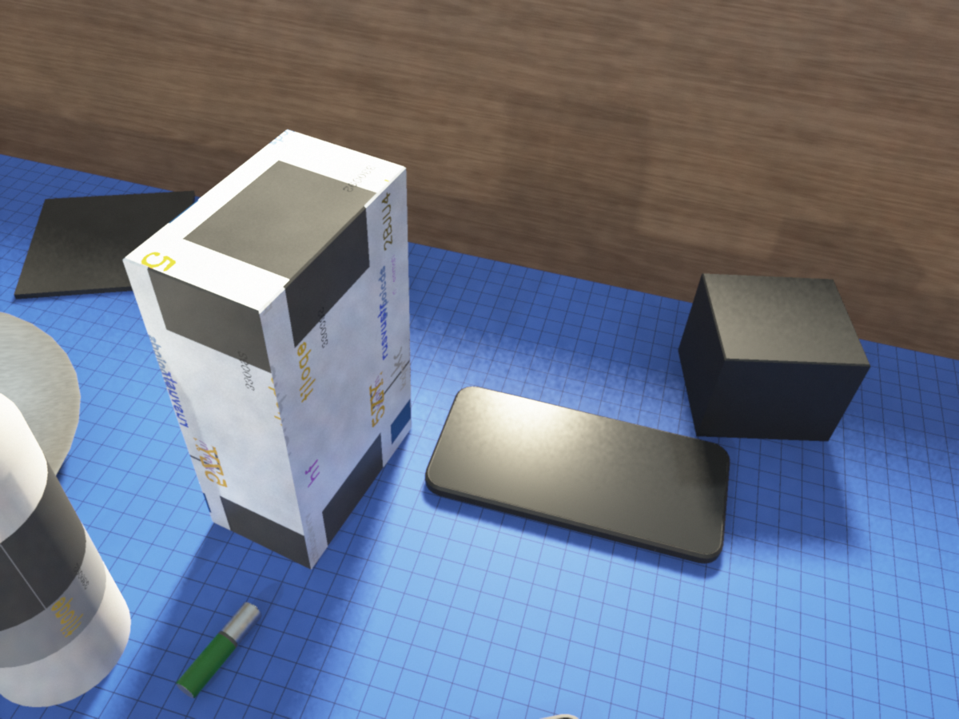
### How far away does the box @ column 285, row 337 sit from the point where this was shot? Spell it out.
Thirty centimetres

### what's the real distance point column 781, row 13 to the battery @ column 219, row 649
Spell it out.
Fifty-four centimetres

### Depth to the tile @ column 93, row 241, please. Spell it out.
Fifty-six centimetres

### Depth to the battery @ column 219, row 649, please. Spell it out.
Thirty-six centimetres

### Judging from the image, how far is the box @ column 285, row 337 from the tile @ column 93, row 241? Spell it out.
Thirty-three centimetres

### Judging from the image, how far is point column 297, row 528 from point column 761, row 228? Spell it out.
Fifty centimetres

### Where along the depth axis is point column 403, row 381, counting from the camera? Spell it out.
Forty-three centimetres

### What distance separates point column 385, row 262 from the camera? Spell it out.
Thirty-six centimetres

